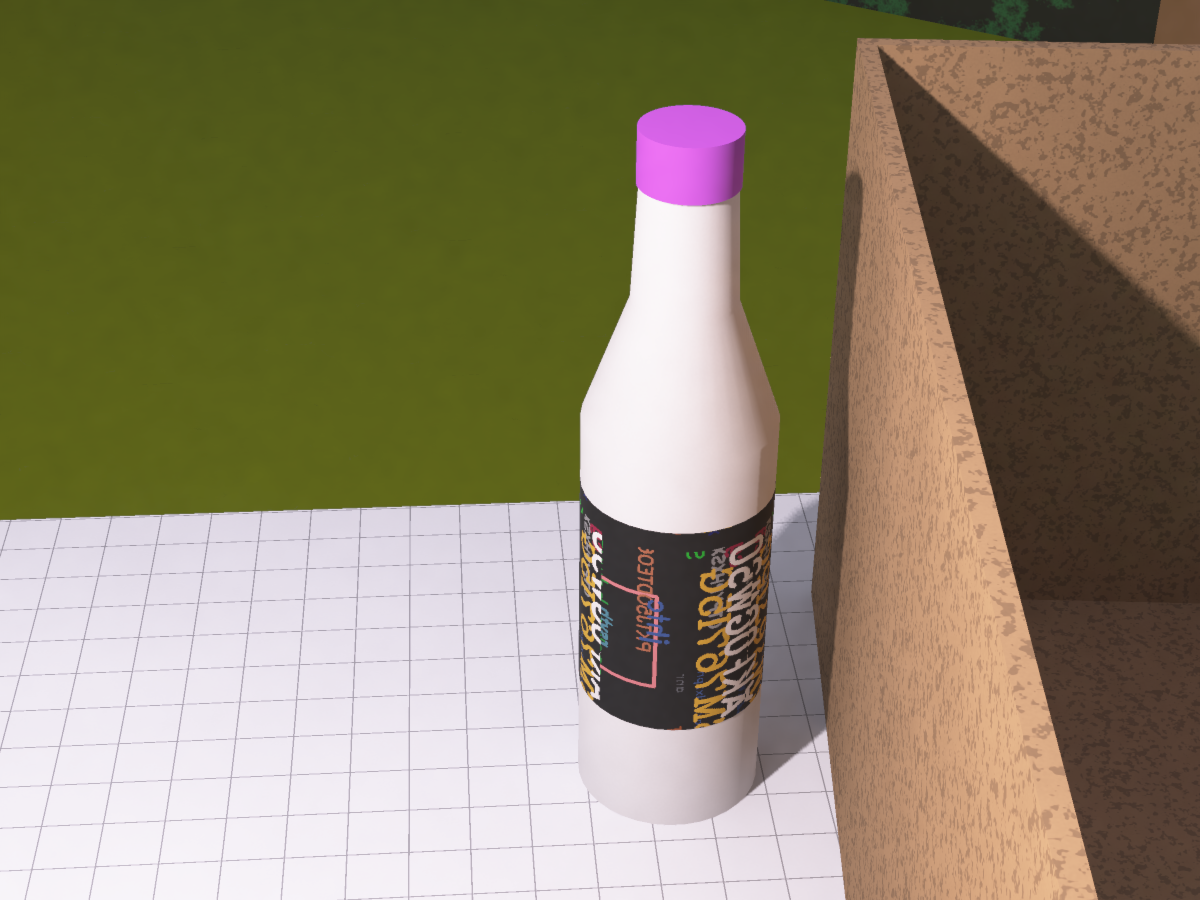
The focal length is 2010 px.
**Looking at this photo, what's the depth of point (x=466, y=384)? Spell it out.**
Two hundred fifty-seven centimetres

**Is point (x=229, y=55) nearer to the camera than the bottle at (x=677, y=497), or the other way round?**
The bottle at (x=677, y=497)

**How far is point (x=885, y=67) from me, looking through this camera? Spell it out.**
Sixty-four centimetres

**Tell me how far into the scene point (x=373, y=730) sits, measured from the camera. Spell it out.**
Sixty-nine centimetres

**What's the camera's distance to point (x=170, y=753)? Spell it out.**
Sixty-eight centimetres

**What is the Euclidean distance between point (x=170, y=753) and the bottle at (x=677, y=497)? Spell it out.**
Twenty-one centimetres

